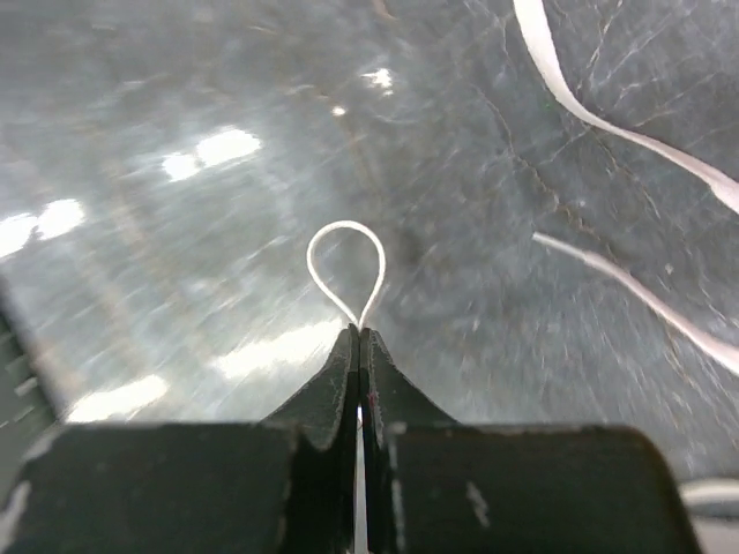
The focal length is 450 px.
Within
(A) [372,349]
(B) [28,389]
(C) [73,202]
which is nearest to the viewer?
(A) [372,349]

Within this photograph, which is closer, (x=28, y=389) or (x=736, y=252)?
(x=736, y=252)

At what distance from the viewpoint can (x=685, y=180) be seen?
0.152 metres

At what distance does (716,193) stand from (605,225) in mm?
37

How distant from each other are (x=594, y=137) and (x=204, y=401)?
180 millimetres

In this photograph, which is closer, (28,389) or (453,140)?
(453,140)

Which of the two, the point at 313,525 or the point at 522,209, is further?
the point at 522,209

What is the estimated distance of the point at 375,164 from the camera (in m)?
0.161

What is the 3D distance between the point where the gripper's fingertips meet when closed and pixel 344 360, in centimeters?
3.6

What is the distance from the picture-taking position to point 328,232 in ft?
0.552

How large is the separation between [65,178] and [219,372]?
0.097 metres

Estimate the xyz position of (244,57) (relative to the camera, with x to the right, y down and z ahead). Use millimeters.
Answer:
(-43, -78, 158)

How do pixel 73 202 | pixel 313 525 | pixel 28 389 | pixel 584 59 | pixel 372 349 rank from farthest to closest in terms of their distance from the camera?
pixel 28 389 → pixel 73 202 → pixel 584 59 → pixel 372 349 → pixel 313 525

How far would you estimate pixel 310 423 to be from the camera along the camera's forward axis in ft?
0.250

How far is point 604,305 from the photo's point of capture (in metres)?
0.164

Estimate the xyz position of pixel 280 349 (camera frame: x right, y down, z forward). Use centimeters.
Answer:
(-3.5, 2.8, 18.0)

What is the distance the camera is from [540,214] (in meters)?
0.159

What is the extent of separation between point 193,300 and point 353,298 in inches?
2.54

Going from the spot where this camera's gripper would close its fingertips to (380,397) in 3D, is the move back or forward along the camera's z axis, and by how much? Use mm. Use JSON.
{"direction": "back", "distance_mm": 60}

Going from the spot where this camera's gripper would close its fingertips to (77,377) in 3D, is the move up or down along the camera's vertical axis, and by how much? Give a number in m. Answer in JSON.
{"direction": "down", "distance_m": 0.022}

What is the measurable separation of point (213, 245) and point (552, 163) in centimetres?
12.8

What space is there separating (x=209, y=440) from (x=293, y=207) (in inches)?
5.52

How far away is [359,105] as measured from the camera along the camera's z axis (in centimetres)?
15.7

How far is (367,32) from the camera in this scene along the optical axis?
15.2 centimetres

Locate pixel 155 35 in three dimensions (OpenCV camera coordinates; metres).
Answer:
(-0.075, -0.086, 0.159)

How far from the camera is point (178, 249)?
175 millimetres

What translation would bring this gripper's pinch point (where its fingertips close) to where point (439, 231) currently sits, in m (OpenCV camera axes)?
(0.028, -0.038, 0.015)
